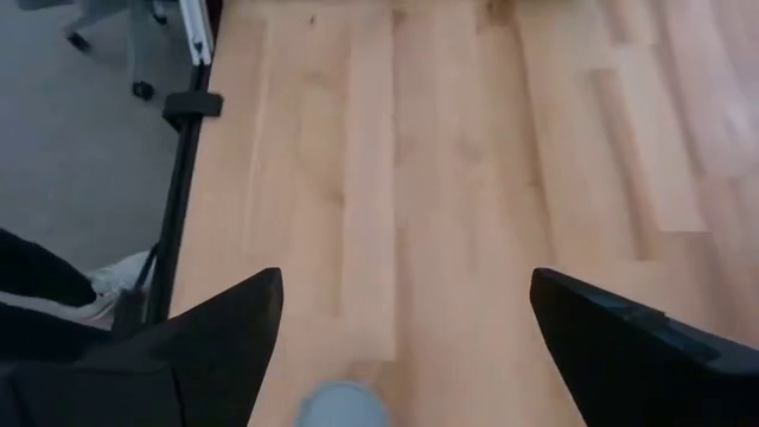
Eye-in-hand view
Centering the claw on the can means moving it 3.4 centimeters left and 15.1 centimeters down.
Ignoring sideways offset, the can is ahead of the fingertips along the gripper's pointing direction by 9.7 centimeters.
